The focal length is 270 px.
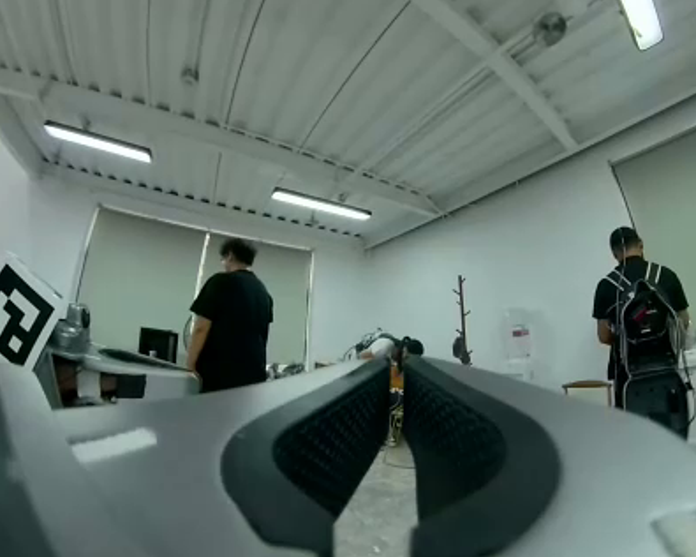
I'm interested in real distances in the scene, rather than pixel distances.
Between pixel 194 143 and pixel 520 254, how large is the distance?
3.34m

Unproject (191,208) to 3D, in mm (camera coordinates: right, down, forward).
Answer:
(-2319, -928, 3658)

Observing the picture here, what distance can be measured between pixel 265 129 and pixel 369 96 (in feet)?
3.33

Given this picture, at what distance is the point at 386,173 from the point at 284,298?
2605 millimetres

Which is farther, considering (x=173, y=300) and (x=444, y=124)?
(x=173, y=300)

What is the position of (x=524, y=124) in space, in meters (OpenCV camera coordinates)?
(1.537, -1.331, 1.775)

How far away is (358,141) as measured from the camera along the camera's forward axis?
227.2cm

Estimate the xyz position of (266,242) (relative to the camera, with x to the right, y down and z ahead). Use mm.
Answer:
(-1301, -549, 4259)

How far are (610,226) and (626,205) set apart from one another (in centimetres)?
25.7

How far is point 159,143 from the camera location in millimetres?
2383

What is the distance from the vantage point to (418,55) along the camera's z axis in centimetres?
132.5

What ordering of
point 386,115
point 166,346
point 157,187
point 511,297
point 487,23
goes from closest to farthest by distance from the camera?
point 487,23 < point 386,115 < point 511,297 < point 166,346 < point 157,187

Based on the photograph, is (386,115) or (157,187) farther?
(157,187)

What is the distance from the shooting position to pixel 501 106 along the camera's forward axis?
164.0cm

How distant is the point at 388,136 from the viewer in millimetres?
2174

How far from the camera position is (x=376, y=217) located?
3.98m

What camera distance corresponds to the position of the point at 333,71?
1531 millimetres

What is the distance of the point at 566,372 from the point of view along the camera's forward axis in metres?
1.91

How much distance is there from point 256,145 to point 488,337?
305.9cm

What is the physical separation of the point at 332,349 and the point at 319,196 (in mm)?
2439

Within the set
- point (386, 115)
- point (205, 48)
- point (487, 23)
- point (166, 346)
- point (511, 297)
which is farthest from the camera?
point (166, 346)

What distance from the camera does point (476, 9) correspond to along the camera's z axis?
93.6 centimetres

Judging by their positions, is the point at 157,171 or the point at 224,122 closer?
the point at 224,122
